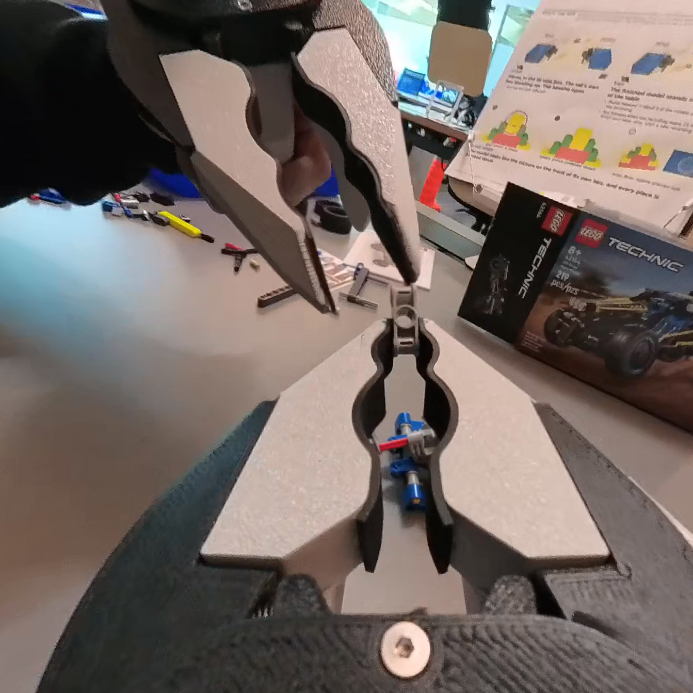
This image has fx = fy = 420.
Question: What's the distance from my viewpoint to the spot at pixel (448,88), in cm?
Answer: Around 194.2 cm.

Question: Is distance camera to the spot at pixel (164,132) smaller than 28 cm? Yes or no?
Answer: Yes.

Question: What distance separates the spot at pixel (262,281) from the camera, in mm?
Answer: Around 410 mm.

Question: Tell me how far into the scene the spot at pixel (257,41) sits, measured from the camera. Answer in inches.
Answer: Around 6.6 in.

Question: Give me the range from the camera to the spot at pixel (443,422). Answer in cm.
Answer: Around 9.8 cm.

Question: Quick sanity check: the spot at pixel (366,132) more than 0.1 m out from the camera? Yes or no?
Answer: Yes.

